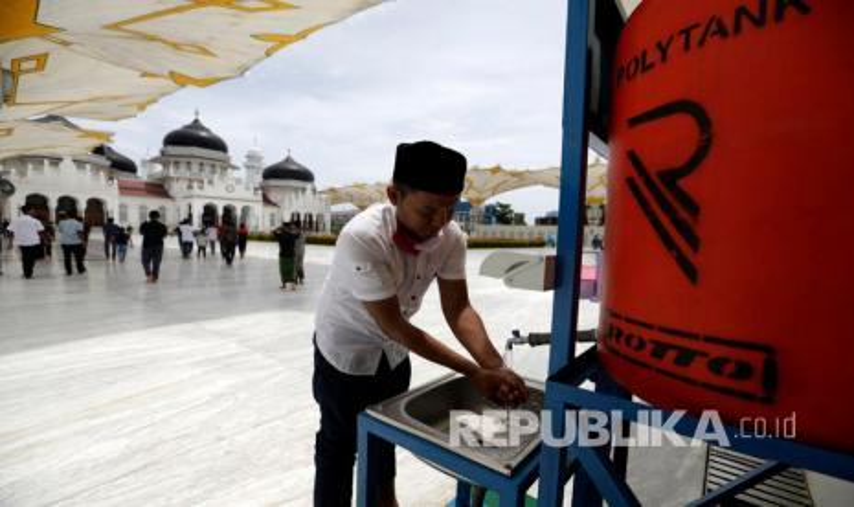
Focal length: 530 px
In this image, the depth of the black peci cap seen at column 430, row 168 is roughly 1.23 meters.
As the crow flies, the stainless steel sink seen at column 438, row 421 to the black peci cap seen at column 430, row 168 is 0.76 meters.
